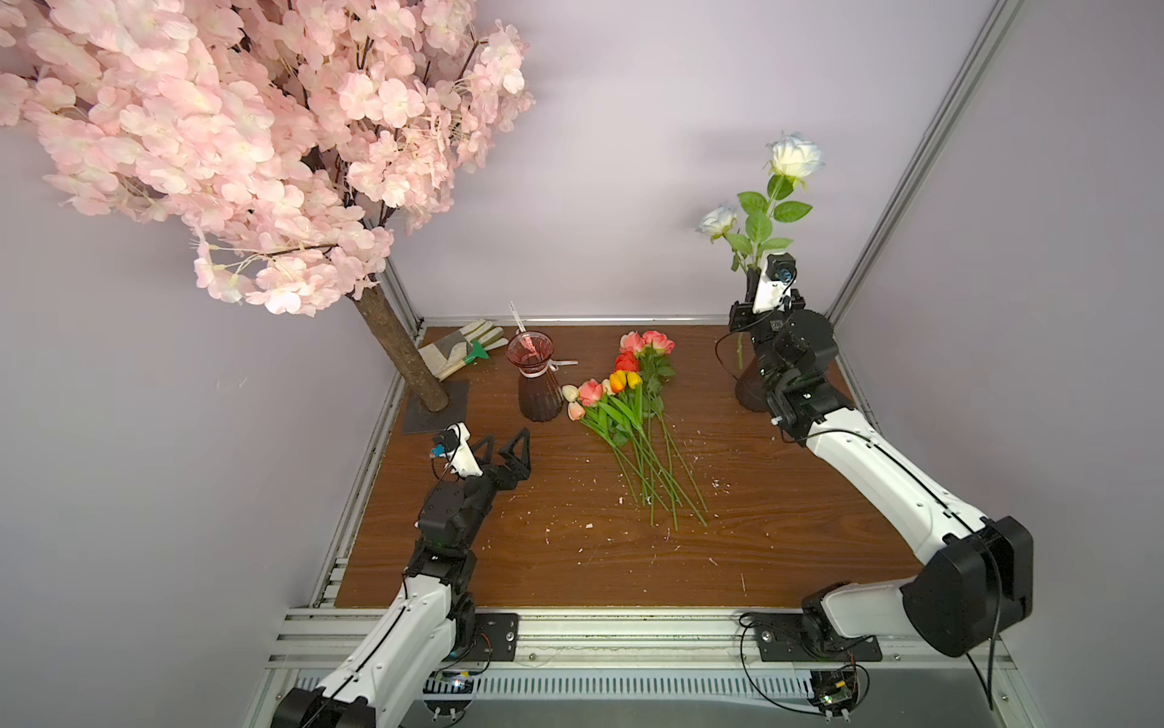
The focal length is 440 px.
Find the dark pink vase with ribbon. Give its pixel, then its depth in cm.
(541, 397), 96.5 cm
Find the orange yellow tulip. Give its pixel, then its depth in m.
(621, 381), 1.051 m
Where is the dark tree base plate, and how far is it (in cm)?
(418, 420), 104.4 cm
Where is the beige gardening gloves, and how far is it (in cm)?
(437, 355), 116.8 cm
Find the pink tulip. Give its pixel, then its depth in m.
(591, 391), 1.030 m
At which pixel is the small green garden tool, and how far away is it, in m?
(478, 351), 1.128 m
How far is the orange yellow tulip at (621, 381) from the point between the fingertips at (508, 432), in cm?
33.8
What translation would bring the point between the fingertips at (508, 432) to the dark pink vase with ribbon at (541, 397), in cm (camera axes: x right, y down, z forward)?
3.9, -5.1, 15.5
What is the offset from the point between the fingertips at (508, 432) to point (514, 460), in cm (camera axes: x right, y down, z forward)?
2.7, 2.9, -9.1
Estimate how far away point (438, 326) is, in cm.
124.4
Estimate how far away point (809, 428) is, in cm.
55.3
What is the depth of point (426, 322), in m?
1.27
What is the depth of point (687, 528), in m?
0.87
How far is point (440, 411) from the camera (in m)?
1.04
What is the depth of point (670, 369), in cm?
110.8
